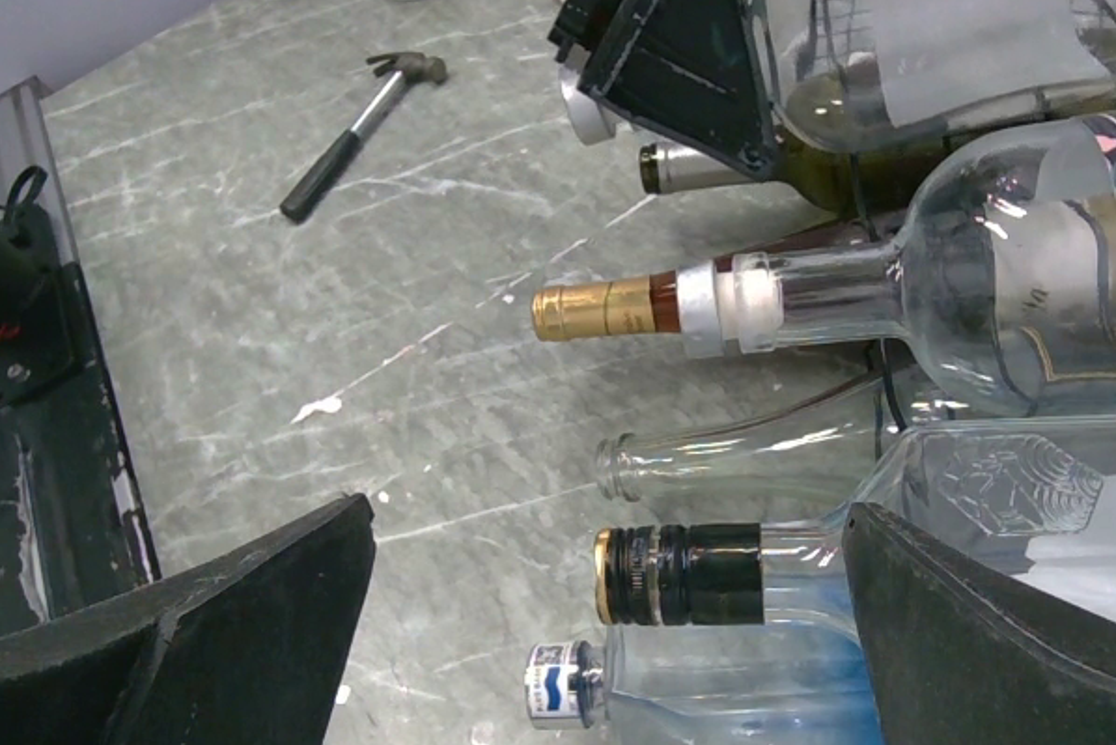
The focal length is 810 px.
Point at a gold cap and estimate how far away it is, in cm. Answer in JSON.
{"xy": [588, 310], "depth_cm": 40.8}
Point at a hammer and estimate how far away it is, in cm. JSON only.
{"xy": [407, 68], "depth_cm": 62.2}
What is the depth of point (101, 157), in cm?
67.7
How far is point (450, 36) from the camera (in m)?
0.648
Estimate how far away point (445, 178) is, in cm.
57.0
